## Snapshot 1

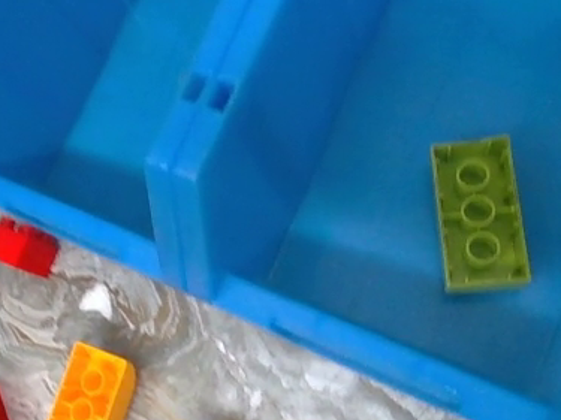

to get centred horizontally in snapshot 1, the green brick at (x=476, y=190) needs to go left.
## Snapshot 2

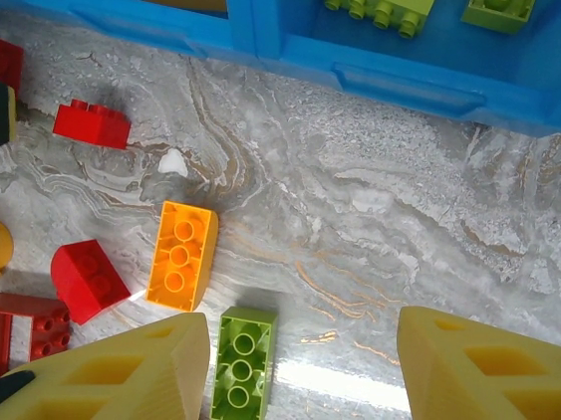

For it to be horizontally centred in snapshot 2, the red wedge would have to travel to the right.
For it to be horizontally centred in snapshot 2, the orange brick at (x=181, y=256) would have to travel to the right.
